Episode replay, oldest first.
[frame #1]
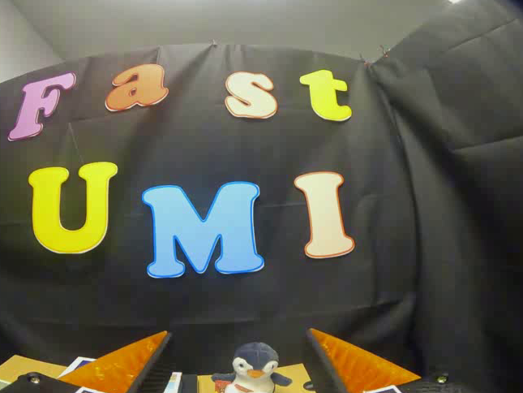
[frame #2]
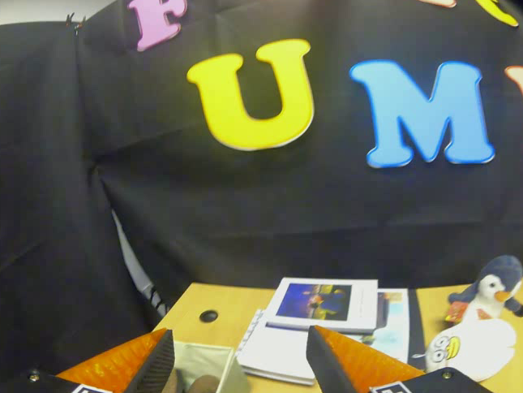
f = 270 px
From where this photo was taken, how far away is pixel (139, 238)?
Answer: Around 91.0 centimetres.
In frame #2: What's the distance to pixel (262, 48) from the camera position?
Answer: Around 59.1 centimetres.
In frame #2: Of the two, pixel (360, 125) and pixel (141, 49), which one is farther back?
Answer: Pixel (141, 49).
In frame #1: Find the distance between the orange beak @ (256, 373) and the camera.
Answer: Around 41.1 centimetres.
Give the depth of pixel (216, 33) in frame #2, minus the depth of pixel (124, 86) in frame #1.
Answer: -18.2 centimetres.
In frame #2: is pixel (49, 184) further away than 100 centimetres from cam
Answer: No.
